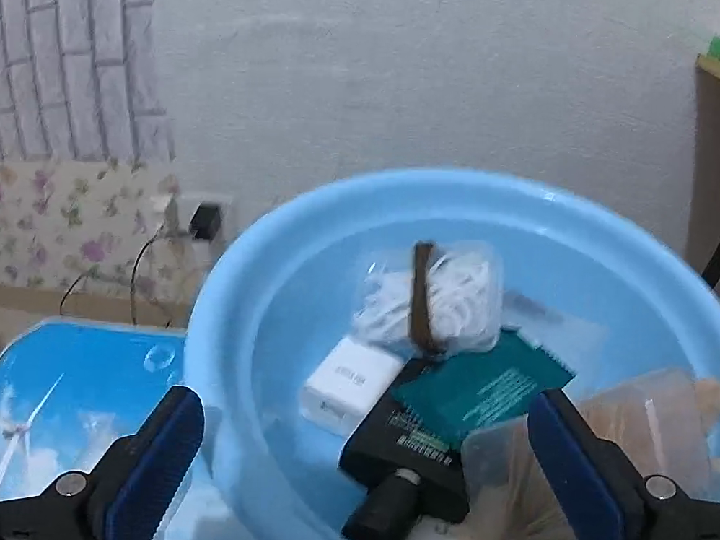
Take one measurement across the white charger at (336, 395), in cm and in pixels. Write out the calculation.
True size ~ 5.2 cm
Edge pixels: (315, 423), (376, 348)
Size in pixels = sqrt((376 - 315)**2 + (423 - 348)**2) = 97 px
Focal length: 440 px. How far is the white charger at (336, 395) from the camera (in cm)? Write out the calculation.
Distance = focal length * true size / size in pixels = 440 * 5.2 / 97 = 23.6 cm
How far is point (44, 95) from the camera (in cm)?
62.3
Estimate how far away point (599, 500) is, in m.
0.07
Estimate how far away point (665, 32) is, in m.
0.52
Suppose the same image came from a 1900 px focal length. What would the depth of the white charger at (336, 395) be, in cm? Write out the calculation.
Distance = focal length * true size / size in pixels = 1900 * 5.2 / 97 = 101.9 cm
